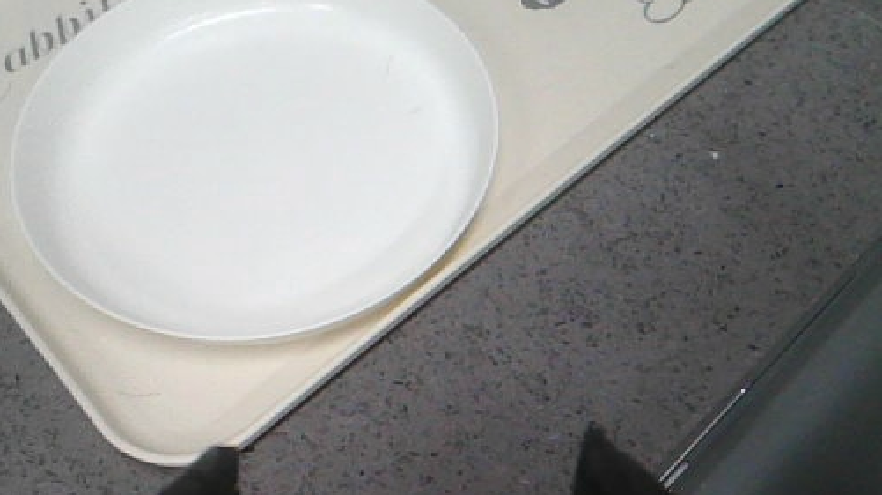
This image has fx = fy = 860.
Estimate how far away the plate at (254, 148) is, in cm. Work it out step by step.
Physical size ~ 18.4 cm
Opposite edges: (13, 151), (495, 151)
Size in the image = 495 - 13 = 482 px
Depth = focal length * physical size / size in the image = 860 * 18.4 / 482 = 32.8 cm
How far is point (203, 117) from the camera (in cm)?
35.7
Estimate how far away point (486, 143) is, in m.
0.33
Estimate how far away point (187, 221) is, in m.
0.33
